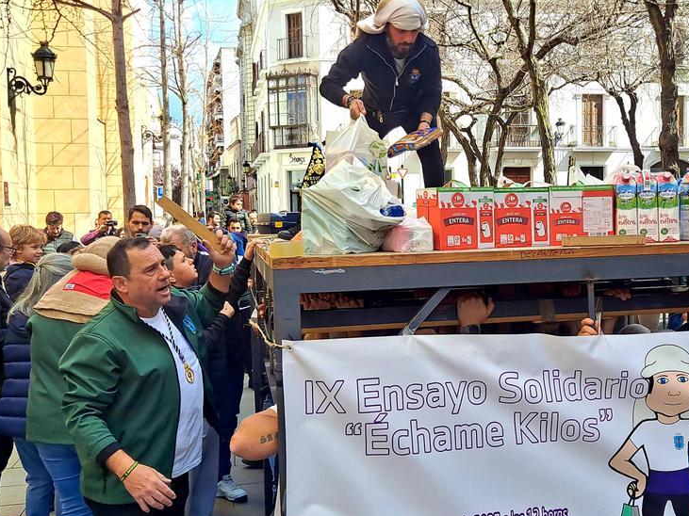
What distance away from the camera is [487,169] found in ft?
64.7

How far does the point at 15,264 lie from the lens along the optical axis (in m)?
6.66

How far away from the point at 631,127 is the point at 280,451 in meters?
18.1

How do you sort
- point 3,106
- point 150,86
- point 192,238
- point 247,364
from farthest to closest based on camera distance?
1. point 150,86
2. point 3,106
3. point 247,364
4. point 192,238

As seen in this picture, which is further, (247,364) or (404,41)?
(247,364)

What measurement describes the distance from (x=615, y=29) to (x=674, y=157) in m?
6.83

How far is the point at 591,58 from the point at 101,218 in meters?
10.9

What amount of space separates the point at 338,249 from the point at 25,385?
2.44 metres

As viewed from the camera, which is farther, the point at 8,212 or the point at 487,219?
the point at 8,212

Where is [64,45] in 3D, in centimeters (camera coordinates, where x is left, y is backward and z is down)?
(707, -2255, -539)

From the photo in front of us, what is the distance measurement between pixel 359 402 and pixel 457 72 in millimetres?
20415

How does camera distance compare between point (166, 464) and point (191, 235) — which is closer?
point (166, 464)

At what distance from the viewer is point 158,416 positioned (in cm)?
357

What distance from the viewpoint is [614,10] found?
13683 mm

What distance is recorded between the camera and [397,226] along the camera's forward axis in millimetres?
3499

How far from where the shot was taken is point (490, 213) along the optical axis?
3570 mm

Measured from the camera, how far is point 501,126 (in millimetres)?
17692

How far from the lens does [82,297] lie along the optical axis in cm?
422

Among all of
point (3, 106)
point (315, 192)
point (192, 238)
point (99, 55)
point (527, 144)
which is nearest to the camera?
point (315, 192)

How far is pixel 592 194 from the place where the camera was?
364 cm

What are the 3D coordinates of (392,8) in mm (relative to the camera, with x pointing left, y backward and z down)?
(-284, -5030, -1457)

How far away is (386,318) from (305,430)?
2.15ft

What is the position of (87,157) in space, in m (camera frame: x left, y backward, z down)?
(6.42, -22.16, -2.51)
